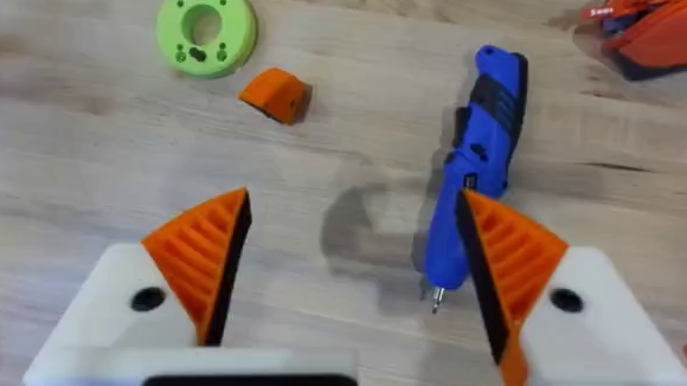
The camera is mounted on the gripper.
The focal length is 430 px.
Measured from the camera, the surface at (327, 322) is 399 mm away.
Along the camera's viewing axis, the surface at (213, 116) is 408 mm out.
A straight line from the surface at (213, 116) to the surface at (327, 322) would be 219 mm long.
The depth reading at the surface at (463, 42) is 383 mm.
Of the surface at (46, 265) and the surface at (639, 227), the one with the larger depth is the surface at (46, 265).
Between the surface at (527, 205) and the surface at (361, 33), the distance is 215 mm.
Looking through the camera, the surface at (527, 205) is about 379 mm away.
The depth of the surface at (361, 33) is 393 mm.
